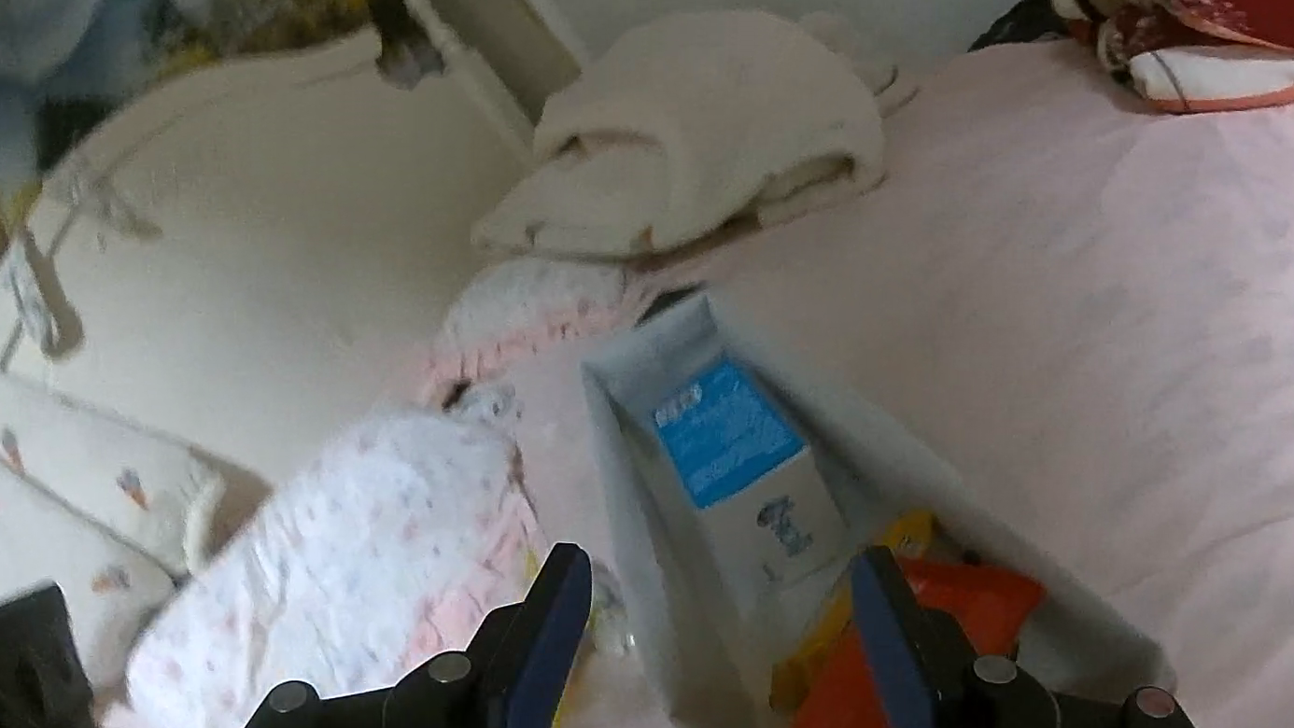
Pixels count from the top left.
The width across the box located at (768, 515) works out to 6.0 cm.
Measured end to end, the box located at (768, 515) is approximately 12.9 cm.
